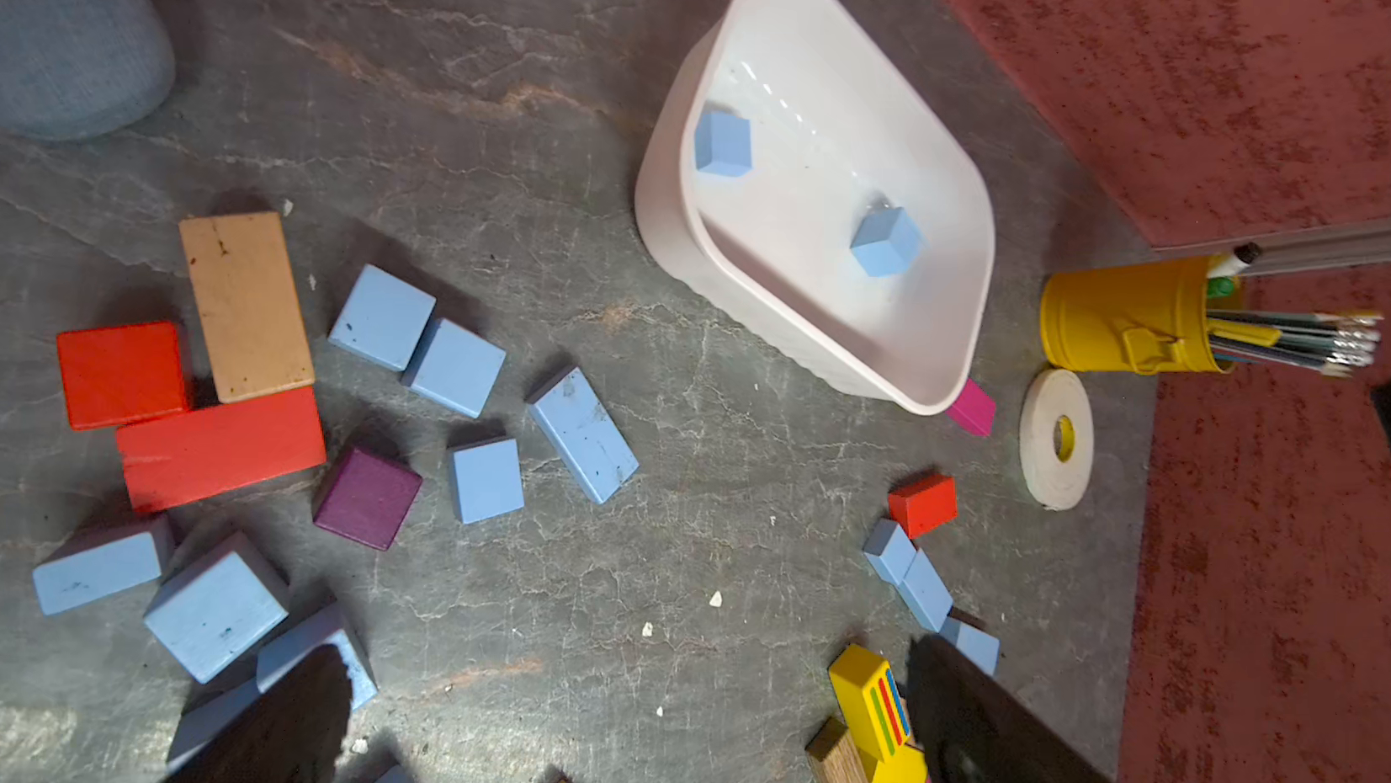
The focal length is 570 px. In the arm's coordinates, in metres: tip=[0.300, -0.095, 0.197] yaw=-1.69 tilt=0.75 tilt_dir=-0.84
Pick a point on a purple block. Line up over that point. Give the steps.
Purple block: at (368, 497)
Spot straight below the gripper: (411, 497)
Gap right in the image ≈ -0.022 m
Gap up in the image ≈ 0.006 m
Image right, in the arm's axes = (cos(yaw), sin(yaw)) = (cos(-1.69), sin(-1.69)) = (-0.119, -0.993)
Image up, in the arm's axes = (-sin(yaw), cos(yaw)) = (0.993, -0.119)
Move = gap right · image right + gap up · image up = -0.022 · (-0.119, -0.993) + 0.006 · (0.993, -0.119) = (0.009, 0.021) m
Target = tip + move = (0.300, -0.095) + (0.009, 0.021) = (0.309, -0.074) m
Length of the move = √(0.009² + 0.021²) = 0.023 m
Lined up already (within 0.02 m)? 0.023 ≥ 0.02, so no
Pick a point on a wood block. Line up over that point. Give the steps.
Wood block: at (245, 305)
Spot straight below the gripper: (411, 497)
Gap right in the image ≈ -0.063 m
Gap up in the image ≈ 0.072 m
Image right, in the arm's axes = (cos(yaw), sin(yaw)) = (cos(-1.69), sin(-1.69)) = (-0.119, -0.993)
Image up, in the arm's axes = (-sin(yaw), cos(yaw)) = (0.993, -0.119)
Move = gap right · image right + gap up · image up = -0.063 · (-0.119, -0.993) + 0.072 · (0.993, -0.119) = (0.079, 0.054) m
Target = tip + move = (0.300, -0.095) + (0.079, 0.054) = (0.379, -0.041) m
Length of the move = √(0.079² + 0.054²) = 0.096 m
Lined up already (within 0.02 m)? 0.096 ≥ 0.02, so no
